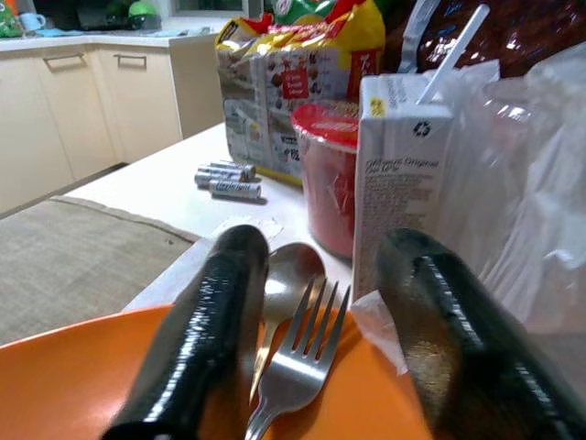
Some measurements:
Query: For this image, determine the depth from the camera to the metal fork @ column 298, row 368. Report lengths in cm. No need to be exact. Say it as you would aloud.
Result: Sixteen centimetres
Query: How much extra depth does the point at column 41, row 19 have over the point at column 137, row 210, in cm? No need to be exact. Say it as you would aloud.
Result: One hundred twenty centimetres
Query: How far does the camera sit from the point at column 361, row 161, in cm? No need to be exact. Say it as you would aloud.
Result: Fourteen centimetres
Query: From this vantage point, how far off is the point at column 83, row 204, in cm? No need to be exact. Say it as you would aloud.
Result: Thirty-one centimetres
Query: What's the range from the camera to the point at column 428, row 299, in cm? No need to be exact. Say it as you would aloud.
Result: Seven centimetres
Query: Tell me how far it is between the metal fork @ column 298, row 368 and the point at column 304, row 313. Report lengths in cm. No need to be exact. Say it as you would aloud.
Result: Three centimetres
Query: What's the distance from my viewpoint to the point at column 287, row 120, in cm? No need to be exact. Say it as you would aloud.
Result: Thirty-one centimetres
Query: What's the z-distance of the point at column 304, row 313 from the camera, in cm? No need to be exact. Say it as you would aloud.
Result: Eighteen centimetres
